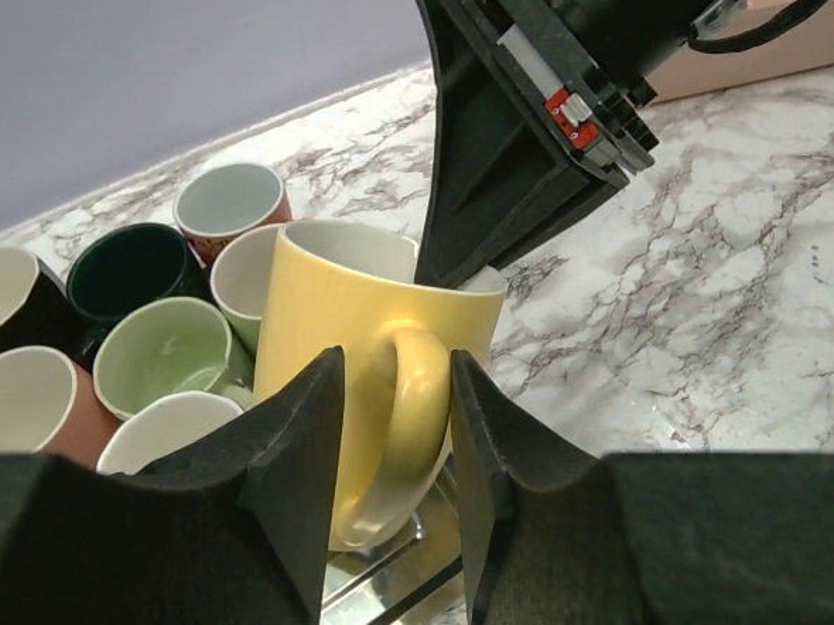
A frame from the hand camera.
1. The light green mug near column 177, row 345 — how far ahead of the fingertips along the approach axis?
5.6 inches
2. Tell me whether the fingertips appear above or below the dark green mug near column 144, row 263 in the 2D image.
below
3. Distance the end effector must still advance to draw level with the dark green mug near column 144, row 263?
8.4 inches
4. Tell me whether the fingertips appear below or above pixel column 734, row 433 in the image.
above
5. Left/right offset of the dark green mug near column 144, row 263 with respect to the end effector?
8.3 inches left
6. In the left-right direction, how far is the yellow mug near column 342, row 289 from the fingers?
0.6 inches left
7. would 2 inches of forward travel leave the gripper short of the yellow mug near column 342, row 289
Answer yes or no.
no
